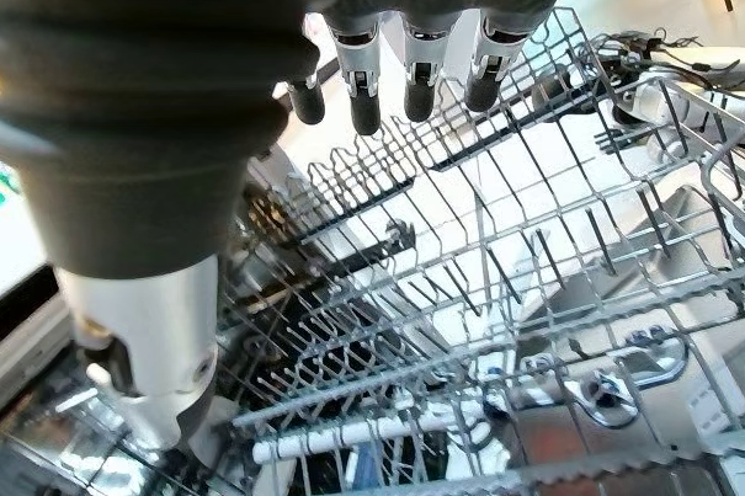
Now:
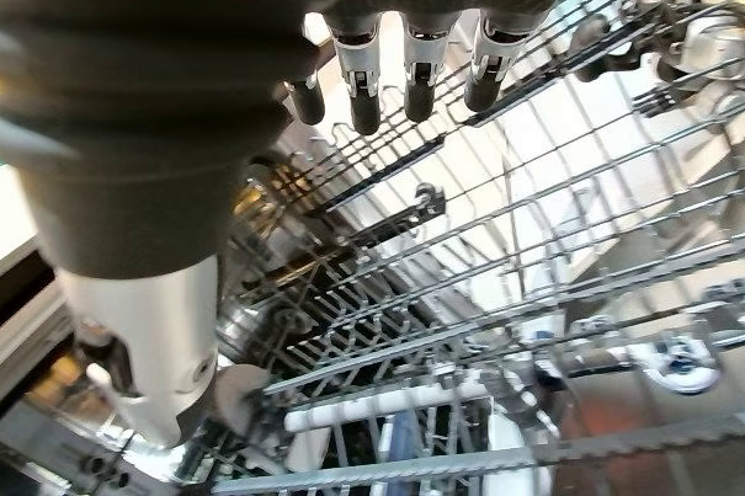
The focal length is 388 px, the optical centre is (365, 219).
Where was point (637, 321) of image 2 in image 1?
[573, 361]
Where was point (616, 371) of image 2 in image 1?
[555, 406]
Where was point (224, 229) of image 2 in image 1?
on the gripper
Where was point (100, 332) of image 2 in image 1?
on the gripper
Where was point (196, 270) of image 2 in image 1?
on the gripper
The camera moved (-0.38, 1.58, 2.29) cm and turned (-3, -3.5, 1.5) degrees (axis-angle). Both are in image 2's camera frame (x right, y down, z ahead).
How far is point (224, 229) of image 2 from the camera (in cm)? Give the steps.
Match in image 1: it moves with the camera, so can't triangulate
Depth by eye ~ 7.0 cm
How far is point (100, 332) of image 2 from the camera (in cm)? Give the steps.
Match in image 1: it moves with the camera, so can't triangulate
Depth by eye ~ 7.2 cm
